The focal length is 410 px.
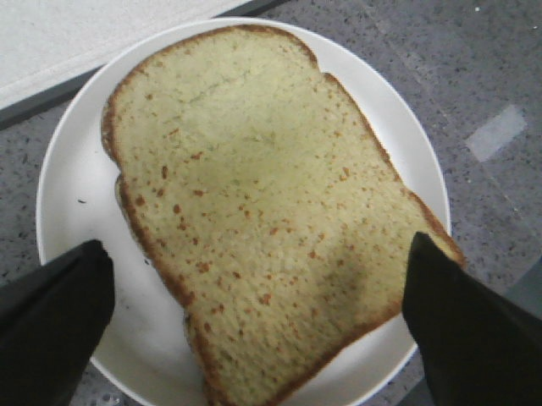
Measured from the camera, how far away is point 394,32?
0.823 ft

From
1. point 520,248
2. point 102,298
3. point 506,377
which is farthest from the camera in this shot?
point 520,248

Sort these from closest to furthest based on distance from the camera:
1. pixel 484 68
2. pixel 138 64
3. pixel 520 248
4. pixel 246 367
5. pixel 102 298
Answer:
pixel 102 298
pixel 246 367
pixel 138 64
pixel 520 248
pixel 484 68

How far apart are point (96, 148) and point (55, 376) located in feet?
0.412

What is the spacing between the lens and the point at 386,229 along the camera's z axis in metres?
0.168

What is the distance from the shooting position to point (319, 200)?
163mm

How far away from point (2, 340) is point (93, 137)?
0.133 meters

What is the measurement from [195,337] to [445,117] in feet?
0.608

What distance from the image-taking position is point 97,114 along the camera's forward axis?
0.179 m

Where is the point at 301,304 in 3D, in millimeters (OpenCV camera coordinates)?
(11, 44, 153)

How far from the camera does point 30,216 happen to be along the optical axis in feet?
0.579

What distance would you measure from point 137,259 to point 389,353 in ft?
0.384

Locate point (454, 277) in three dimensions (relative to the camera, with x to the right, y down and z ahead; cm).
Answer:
(3.7, 1.9, 8.4)

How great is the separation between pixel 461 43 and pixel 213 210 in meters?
0.201

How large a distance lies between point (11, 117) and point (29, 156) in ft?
0.058

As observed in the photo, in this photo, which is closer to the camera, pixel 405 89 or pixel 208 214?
pixel 208 214

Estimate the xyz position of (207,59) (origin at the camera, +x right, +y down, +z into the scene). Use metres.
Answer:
(-0.026, -0.050, 0.167)

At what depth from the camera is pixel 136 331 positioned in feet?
0.536

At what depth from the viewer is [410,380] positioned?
0.198 m

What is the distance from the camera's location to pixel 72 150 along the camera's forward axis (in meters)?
0.175

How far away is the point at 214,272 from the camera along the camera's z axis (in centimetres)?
15.1

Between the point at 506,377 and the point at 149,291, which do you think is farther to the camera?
the point at 149,291

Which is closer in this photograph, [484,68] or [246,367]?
[246,367]
